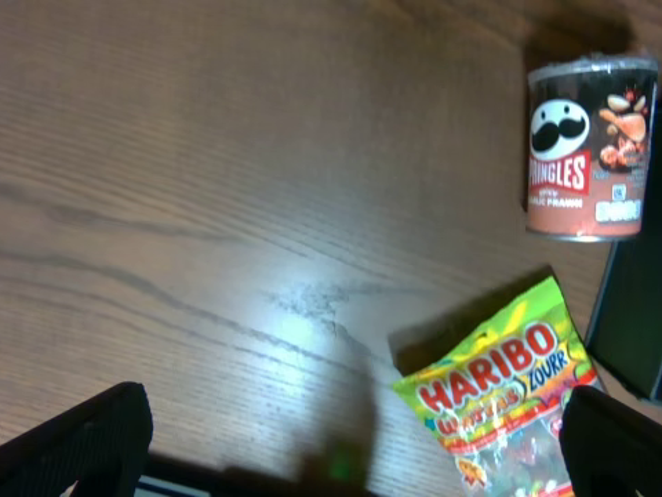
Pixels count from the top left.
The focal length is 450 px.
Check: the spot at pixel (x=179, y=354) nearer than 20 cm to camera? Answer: no
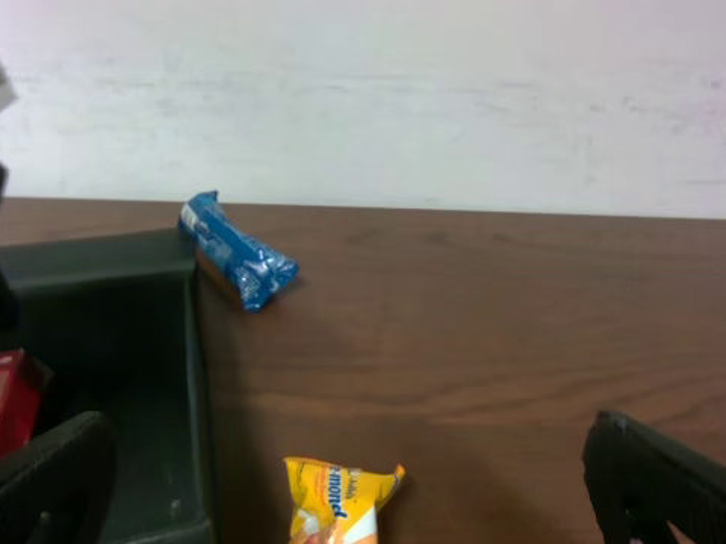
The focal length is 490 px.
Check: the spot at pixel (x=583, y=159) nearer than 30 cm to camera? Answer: no
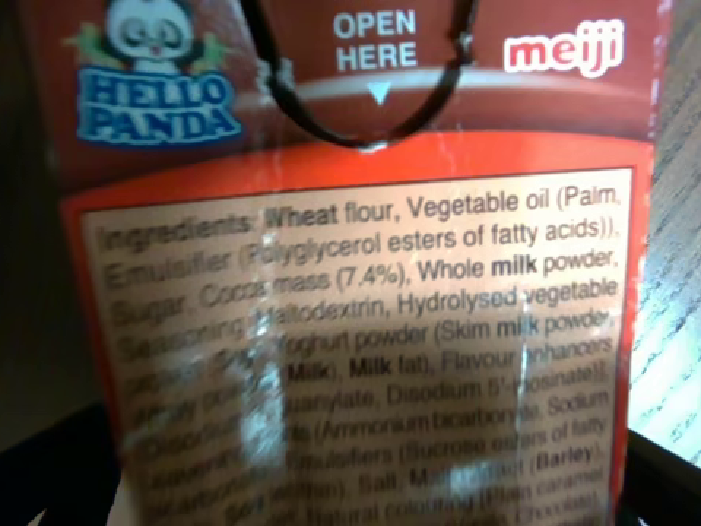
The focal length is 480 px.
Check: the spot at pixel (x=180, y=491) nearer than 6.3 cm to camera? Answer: yes
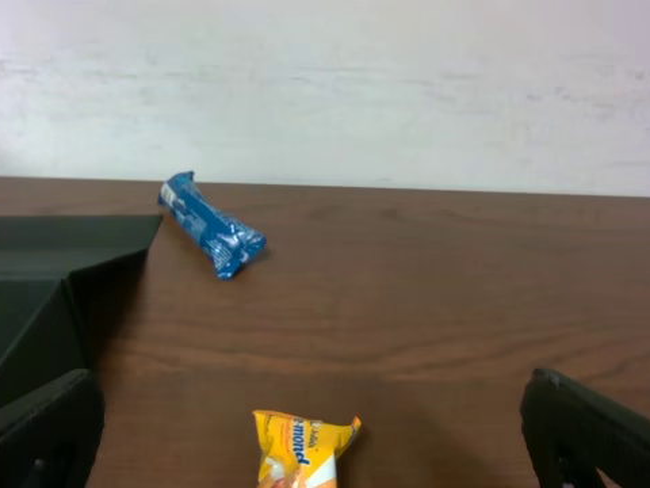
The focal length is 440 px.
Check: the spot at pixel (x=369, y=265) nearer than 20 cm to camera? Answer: no
